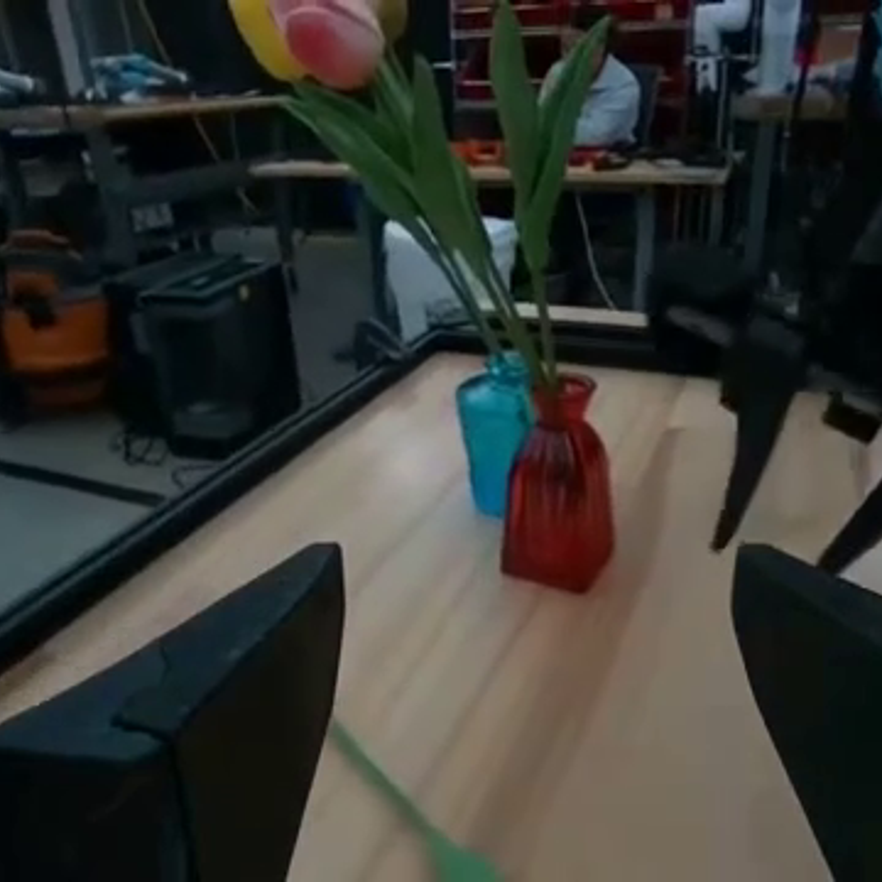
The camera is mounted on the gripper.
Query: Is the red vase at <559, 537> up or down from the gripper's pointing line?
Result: down
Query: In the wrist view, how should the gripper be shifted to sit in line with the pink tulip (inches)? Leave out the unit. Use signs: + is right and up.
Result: -2.6, 3.8
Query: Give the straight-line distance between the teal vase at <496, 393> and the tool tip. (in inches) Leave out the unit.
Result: 14.8
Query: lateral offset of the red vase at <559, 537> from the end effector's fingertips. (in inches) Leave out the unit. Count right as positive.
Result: 1.3
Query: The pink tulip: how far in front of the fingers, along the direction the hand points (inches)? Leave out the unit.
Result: 9.6
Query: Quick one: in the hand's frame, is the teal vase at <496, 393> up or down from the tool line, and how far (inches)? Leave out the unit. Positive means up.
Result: -3.1
